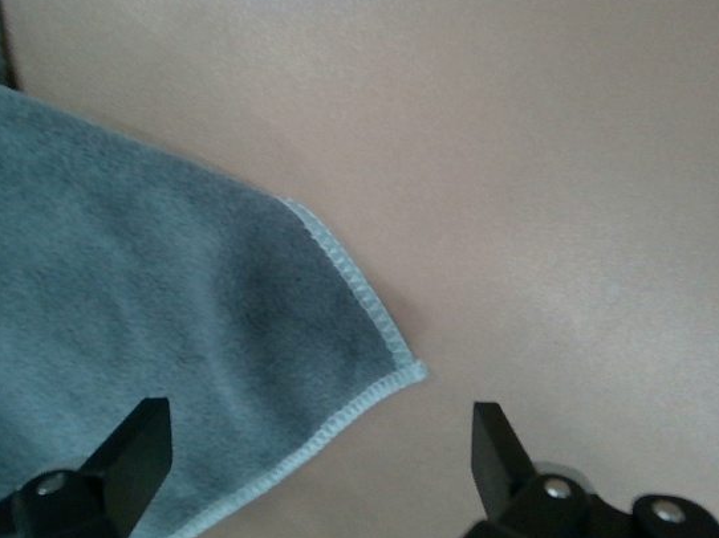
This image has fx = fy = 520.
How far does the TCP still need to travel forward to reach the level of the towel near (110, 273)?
15 mm from the fingertips.

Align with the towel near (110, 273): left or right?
I'd say left.

